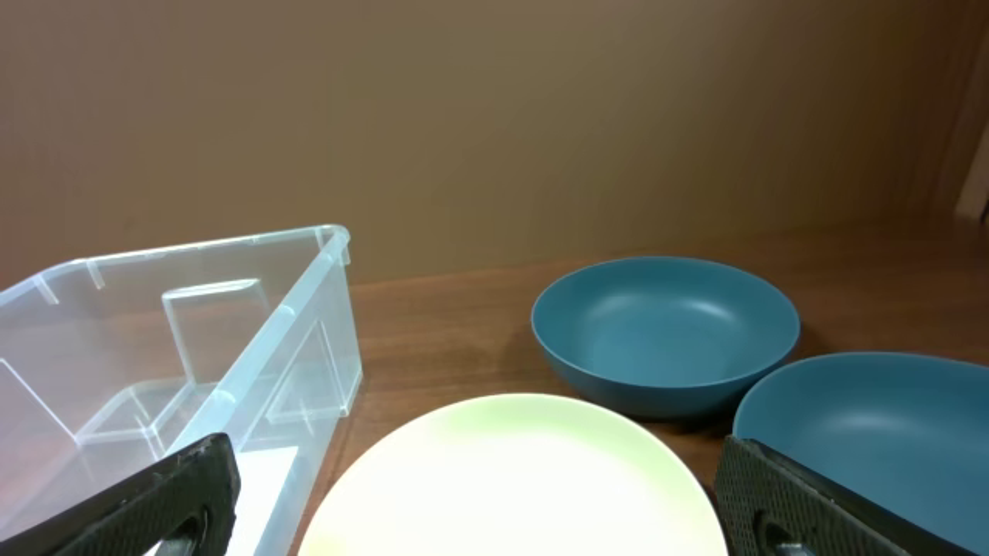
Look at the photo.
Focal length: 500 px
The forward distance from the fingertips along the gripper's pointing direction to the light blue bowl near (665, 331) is 315 mm.
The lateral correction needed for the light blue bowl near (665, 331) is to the right.
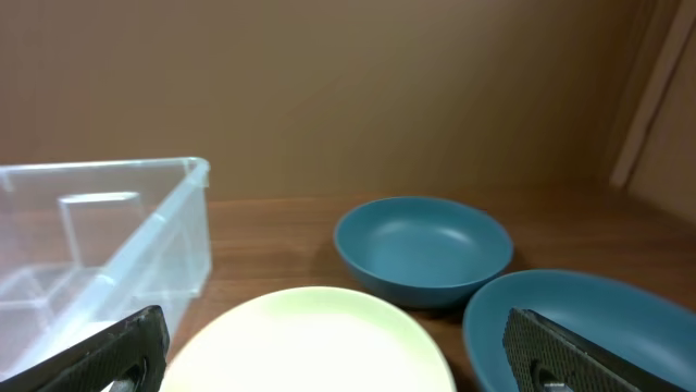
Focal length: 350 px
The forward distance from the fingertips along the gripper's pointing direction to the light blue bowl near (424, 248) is 318 mm.
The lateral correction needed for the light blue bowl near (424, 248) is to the right.
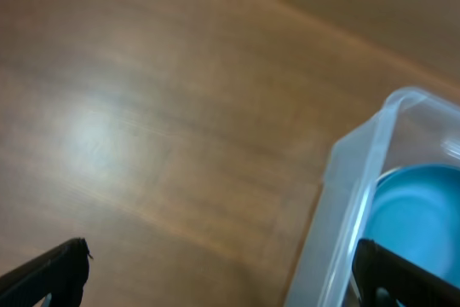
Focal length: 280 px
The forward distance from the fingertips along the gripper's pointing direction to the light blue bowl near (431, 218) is 216 mm.
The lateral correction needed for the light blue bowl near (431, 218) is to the right.
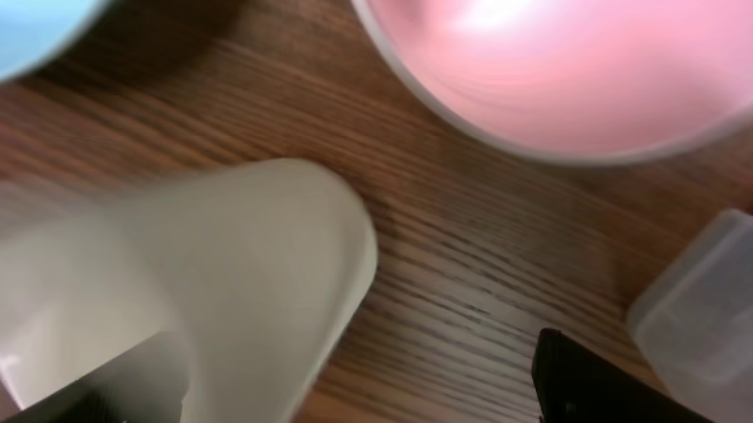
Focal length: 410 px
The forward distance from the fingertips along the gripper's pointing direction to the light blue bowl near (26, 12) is 51 mm.
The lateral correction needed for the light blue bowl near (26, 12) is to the left.
